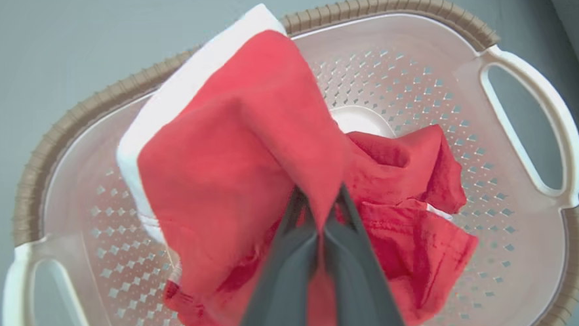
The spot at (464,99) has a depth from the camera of 228 mm.
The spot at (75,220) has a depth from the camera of 186 mm.
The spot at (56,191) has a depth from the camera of 172 mm.
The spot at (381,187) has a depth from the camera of 233 mm.
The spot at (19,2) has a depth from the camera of 347 mm.
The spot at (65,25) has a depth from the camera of 345 mm.
